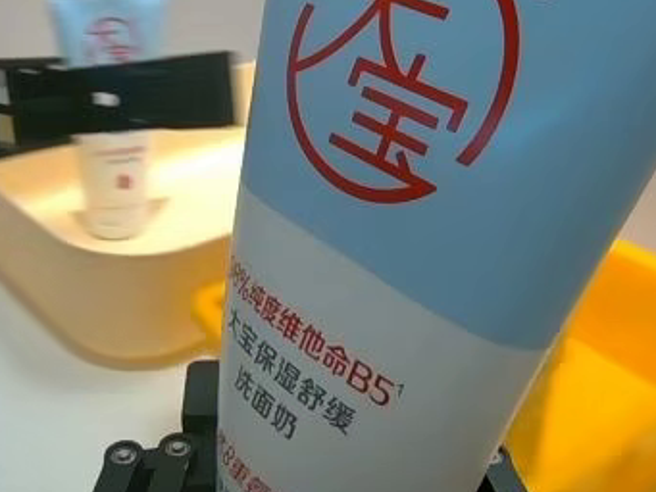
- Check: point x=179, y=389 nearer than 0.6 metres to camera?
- yep
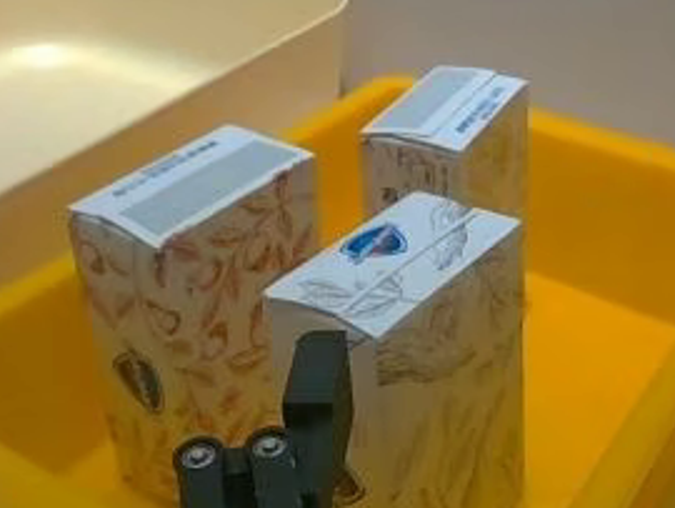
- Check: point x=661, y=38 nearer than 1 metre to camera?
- yep
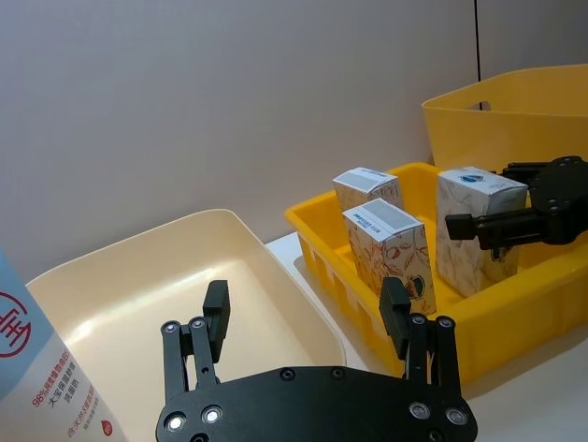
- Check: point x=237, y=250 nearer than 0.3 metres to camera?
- nope
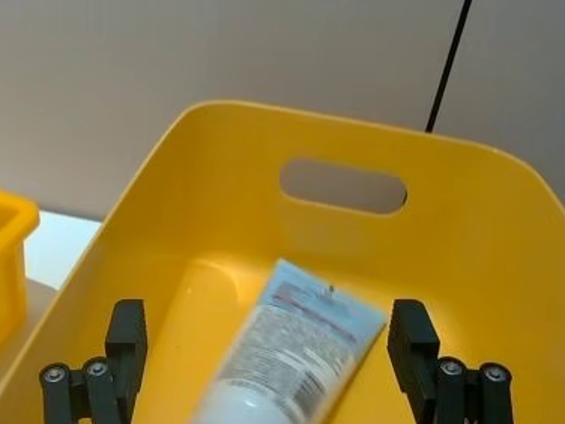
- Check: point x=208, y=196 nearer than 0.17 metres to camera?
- nope
